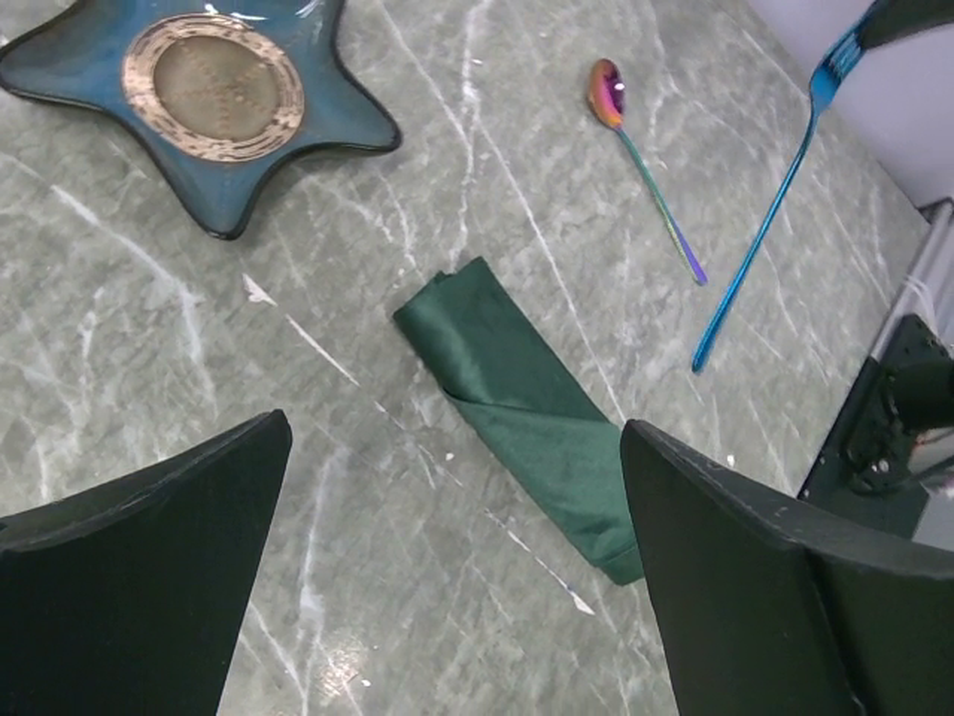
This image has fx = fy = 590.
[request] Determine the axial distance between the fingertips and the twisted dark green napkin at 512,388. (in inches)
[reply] 6.1 inches
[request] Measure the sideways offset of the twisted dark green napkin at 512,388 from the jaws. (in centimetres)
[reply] right by 2.9 centimetres
